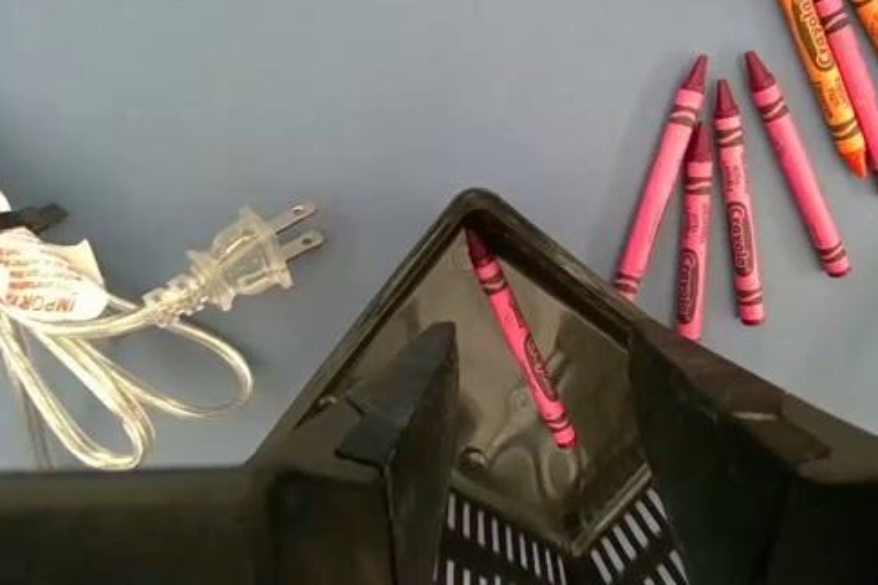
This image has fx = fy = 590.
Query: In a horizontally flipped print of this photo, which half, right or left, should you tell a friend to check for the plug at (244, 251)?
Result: right
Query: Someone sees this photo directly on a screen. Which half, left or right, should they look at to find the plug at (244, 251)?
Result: left
